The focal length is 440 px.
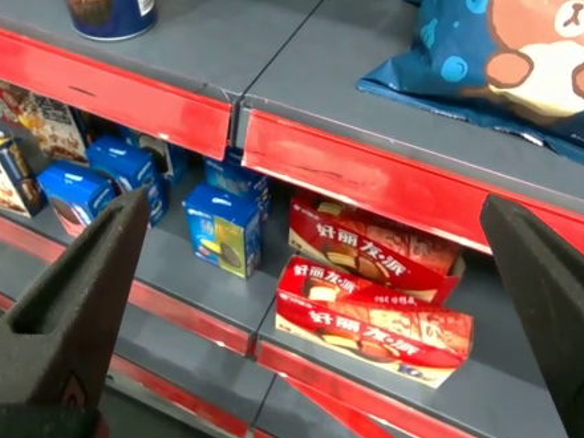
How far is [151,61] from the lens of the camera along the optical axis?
31.8 centimetres

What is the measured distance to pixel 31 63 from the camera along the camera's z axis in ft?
1.132

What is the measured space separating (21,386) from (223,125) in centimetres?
25.8

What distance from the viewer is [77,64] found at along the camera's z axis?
328 mm

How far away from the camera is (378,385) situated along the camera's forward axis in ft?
1.921

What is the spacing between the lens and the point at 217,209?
0.583 meters

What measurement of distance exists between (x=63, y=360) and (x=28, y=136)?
88.4 centimetres

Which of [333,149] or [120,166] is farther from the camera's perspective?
[120,166]

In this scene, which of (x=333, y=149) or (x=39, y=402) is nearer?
(x=39, y=402)

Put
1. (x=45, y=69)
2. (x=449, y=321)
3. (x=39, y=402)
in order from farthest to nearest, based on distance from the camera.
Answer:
(x=449, y=321) → (x=45, y=69) → (x=39, y=402)

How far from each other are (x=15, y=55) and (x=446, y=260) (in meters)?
0.514

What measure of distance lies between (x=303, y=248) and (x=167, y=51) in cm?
40.6

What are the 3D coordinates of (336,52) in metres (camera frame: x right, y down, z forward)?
(0.034, -0.129, 0.335)

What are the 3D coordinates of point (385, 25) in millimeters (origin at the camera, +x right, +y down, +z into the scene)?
(78, -161, 361)

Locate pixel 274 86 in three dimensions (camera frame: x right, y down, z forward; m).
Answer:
(-0.012, -0.093, 0.306)

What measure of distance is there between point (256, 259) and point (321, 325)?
15.5 centimetres

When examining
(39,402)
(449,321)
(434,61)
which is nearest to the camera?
(39,402)

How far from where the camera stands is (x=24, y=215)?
70.6cm

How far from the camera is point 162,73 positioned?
0.315 m

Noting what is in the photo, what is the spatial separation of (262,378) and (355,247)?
0.384 m

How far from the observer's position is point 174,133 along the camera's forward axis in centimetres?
32.4

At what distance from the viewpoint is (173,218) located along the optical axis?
72.2 centimetres
